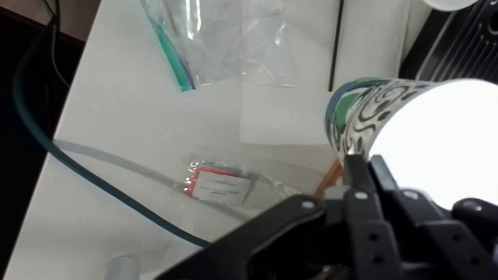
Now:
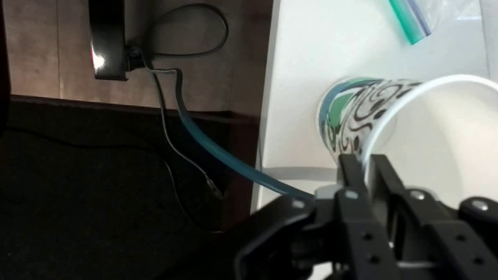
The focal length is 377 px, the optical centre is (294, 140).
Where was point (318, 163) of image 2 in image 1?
[97, 147]
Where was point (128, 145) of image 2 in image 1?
[8, 53]
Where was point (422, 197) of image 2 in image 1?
on the gripper
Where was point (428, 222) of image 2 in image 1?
on the gripper
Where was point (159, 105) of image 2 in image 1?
[53, 26]
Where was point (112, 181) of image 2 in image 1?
out of view
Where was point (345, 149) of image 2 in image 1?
moved
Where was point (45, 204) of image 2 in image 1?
out of view
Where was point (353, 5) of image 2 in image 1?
[143, 53]
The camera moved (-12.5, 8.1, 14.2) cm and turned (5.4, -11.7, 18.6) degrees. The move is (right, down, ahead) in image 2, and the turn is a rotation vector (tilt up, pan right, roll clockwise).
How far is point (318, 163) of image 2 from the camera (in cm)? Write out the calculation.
In image 1: (97, 147)
Lens distortion: small
Corrected for the turn = (97, 147) rotated by (-5.4, 11.7, -18.6) degrees = (201, 227)
Shift in x = 201 − 318 = -117 px
Pixels from centre = 201 − 294 = -93 px
Depth = (focal length × move right − pixels from centre × move ahead) ÷ shift = (377 × (-12.5) − (-93) × 14.2) ÷ (-117) = (-4712.5 − (-1320.6)) ÷ (-117) = -3391.9 ÷ (-117) = 29.0 cm
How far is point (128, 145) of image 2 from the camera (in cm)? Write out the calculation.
In image 1: (8, 53)
Lens distortion: small
Corrected for the turn = (8, 53) rotated by (-5.4, 11.7, -18.6) degrees = (109, 169)
Shift in y = 169 − 145 = 24 px
Pixels from centre = 169 − 140 = 29 px
Depth = (focal length × move down − pixels from centre × move ahead) ÷ shift = (377 × 8.1 − 29 × 14.2) ÷ 24 = (3053.7 − 411.8) ÷ 24 = 2641.9 ÷ 24 = 110.1 cm
